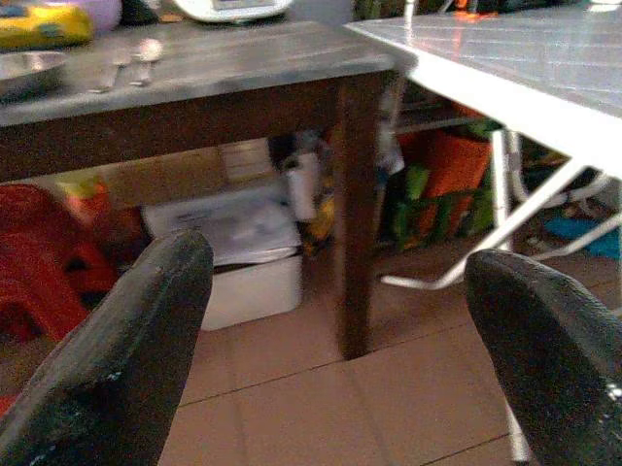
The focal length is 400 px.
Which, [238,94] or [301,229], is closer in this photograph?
[238,94]

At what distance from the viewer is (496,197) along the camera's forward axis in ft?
2.481

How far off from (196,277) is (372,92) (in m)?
0.526

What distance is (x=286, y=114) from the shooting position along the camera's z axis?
1.760 feet

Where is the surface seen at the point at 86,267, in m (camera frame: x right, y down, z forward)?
(-0.576, 0.088, 0.986)

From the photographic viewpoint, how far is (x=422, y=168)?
3.428 ft

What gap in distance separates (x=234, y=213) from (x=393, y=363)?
54.3 centimetres

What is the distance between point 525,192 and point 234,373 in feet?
2.488

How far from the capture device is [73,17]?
27.34 inches

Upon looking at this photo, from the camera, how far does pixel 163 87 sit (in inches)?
18.19

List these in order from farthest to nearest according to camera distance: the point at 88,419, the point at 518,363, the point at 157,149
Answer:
the point at 157,149 > the point at 518,363 > the point at 88,419

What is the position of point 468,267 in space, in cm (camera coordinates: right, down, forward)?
(4.0, 0.9, 10.2)

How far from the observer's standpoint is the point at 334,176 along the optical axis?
66.0 cm

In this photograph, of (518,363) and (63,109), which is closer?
(518,363)

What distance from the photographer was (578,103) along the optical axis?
32.7cm

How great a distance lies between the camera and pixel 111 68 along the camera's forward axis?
0.525m

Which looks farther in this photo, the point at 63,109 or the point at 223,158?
the point at 223,158

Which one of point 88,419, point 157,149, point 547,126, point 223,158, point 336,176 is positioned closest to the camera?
point 88,419

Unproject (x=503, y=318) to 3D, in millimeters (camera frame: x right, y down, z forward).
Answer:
(41, 19, 85)

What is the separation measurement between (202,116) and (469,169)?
79.3 cm

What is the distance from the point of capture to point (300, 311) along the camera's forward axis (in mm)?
1085

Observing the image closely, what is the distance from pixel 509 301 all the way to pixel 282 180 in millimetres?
1007

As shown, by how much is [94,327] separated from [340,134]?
1.809 ft
